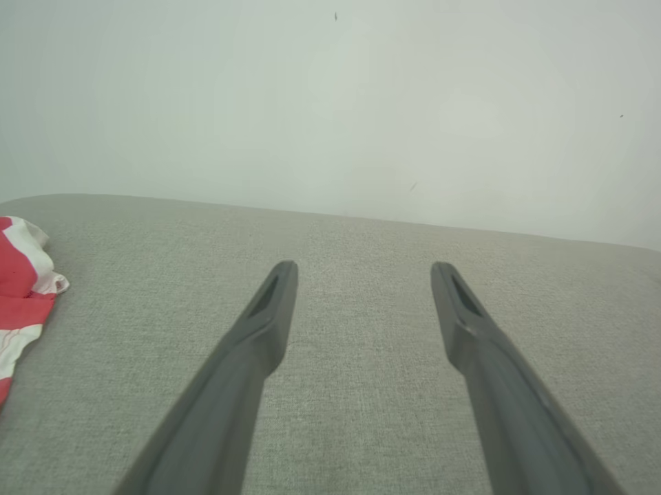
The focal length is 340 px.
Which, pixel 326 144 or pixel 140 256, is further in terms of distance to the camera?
pixel 326 144

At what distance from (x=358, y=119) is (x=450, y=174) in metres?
0.20

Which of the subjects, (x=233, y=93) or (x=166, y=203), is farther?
(x=233, y=93)

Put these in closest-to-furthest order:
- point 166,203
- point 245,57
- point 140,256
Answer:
1. point 140,256
2. point 166,203
3. point 245,57

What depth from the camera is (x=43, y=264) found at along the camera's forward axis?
0.25 metres

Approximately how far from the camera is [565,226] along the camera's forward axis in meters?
0.70

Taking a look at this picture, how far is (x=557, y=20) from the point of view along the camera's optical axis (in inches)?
20.22

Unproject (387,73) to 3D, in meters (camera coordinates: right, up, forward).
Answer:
(0.093, 0.282, 0.539)

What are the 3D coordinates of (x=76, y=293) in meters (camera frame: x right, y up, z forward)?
(-0.189, -0.034, 0.253)

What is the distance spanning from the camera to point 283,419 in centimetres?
18.5

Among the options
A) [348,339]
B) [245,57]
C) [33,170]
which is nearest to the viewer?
[348,339]

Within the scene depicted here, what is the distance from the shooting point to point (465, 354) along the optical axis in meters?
0.08

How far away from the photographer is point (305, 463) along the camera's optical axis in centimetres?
16.8

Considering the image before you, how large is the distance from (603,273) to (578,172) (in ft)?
1.14

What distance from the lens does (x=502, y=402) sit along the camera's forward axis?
0.06 metres

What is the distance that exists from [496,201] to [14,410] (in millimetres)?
723

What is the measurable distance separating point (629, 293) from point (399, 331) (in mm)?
307

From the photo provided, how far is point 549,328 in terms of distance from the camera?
27.5 cm

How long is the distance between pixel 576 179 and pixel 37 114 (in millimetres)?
968

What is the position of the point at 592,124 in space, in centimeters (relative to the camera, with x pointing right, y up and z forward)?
(49.9, 23.7, 59.3)

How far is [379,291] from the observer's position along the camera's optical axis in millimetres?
292

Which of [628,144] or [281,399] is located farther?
[628,144]

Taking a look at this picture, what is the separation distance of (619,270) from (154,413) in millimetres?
531
